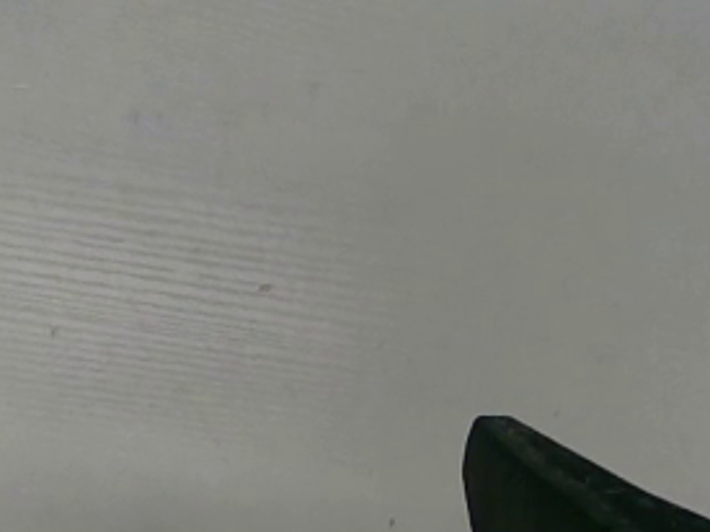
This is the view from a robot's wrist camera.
relative depth the point at x=597, y=290 wrt the point at x=659, y=522	27.4 cm.
camera depth of the point at x=233, y=528	33.6 cm.
the point at x=455, y=52 depth estimate	37.7 cm.
